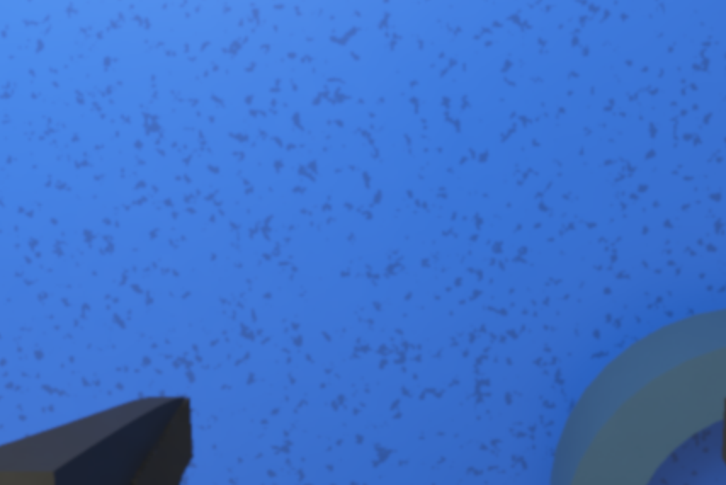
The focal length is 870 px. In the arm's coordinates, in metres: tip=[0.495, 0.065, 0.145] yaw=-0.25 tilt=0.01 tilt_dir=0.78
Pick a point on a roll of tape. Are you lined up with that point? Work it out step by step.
Roll of tape: pixel (691, 393)
Spot straight below the gripper: (453, 247)
Offset right in the image: about 0.062 m
Offset up in the image: about -0.033 m
Image right, in the arm's axes = (cos(yaw), sin(yaw)) = (cos(-0.25), sin(-0.25)) = (0.969, -0.247)
Image up, in the arm's axes = (-sin(yaw), cos(yaw)) = (0.247, 0.969)
Move = offset right * image right + offset up * image up = 0.062 * (0.969, -0.247) + (-0.033) * (0.247, 0.969) = (0.052, -0.047) m
Target = tip + move = (0.495, 0.065) + (0.052, -0.047) = (0.547, 0.018) m
Length of the move = sqrt(0.052^2 + (-0.047)^2) = 0.070 m
Lined up (within 0.02 m)? 0.070 >= 0.02, so no
